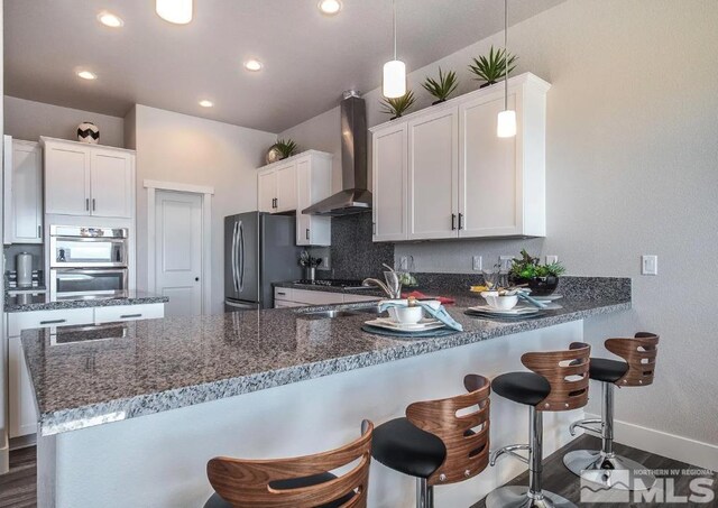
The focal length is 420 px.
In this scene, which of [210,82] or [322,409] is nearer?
[322,409]

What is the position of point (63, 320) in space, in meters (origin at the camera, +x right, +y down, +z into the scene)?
(-1.88, 0.42, 2.65)

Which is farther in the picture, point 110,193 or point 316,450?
point 110,193

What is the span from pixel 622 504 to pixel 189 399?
7.04 ft

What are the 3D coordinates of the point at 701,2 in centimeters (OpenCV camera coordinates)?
(193, -141, 234)

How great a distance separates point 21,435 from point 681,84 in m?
4.58

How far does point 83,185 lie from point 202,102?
151cm

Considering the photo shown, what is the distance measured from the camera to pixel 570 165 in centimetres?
288

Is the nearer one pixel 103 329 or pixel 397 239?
pixel 103 329

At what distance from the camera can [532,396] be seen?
172 cm

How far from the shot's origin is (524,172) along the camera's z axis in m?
2.81

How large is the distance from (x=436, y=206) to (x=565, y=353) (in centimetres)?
181

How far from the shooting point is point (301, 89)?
432 centimetres

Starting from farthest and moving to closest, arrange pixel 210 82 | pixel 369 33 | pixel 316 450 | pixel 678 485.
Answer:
pixel 210 82 > pixel 369 33 > pixel 678 485 > pixel 316 450

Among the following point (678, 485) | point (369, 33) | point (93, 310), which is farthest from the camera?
point (369, 33)

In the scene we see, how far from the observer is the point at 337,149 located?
4.83 m

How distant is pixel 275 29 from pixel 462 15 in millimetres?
1402

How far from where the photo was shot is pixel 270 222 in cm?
472

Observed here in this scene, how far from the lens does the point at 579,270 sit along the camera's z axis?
9.29 ft

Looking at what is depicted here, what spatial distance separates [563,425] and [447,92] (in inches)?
101

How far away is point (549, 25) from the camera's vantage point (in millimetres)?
2971

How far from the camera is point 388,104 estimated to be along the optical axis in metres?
4.10

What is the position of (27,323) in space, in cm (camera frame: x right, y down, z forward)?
(-205, 43, 258)
